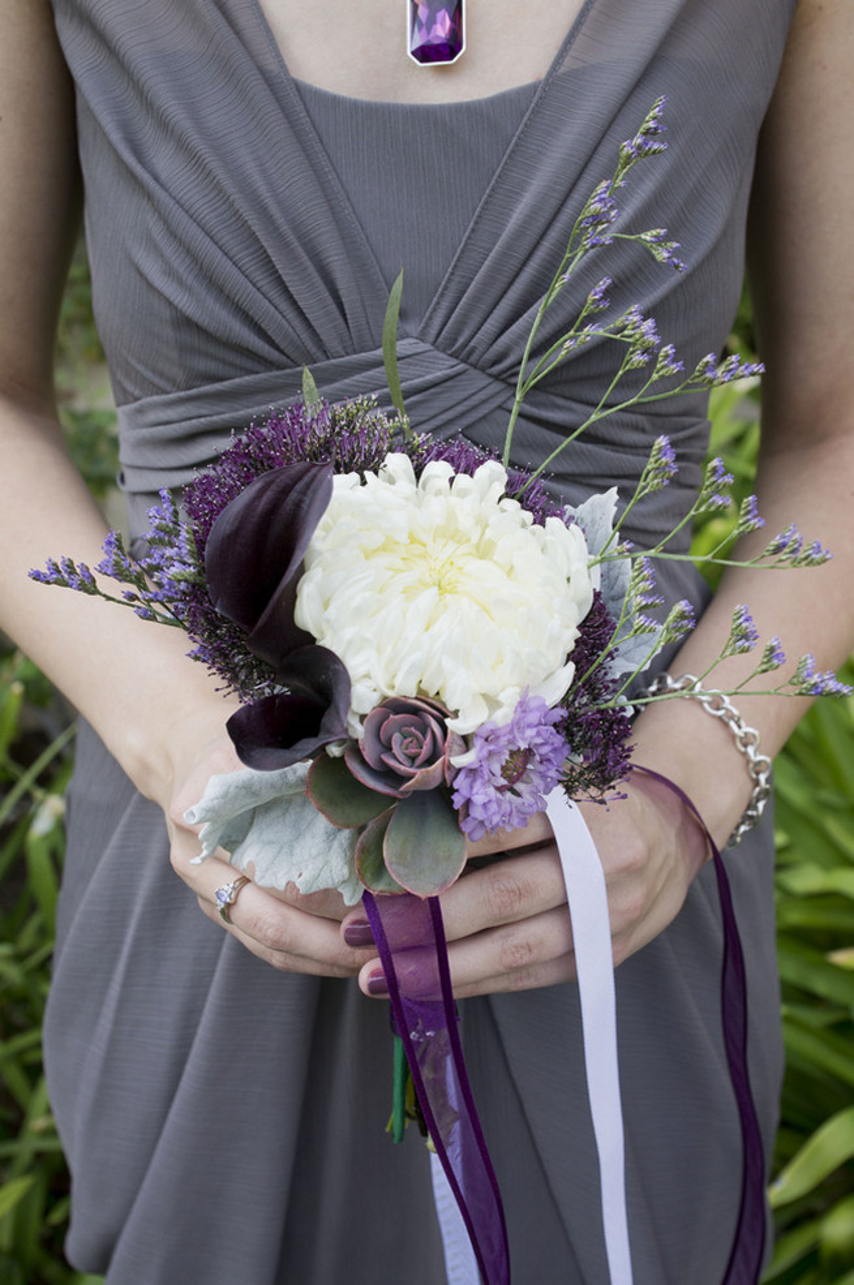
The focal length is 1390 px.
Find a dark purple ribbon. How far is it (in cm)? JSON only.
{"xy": [738, 1074], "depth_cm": 62.1}
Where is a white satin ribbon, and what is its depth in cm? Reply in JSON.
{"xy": [597, 1017], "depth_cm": 52.2}
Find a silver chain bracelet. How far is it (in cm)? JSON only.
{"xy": [741, 740], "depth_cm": 65.1}
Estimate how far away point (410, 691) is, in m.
0.444
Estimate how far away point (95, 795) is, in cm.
75.0
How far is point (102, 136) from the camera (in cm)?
65.6
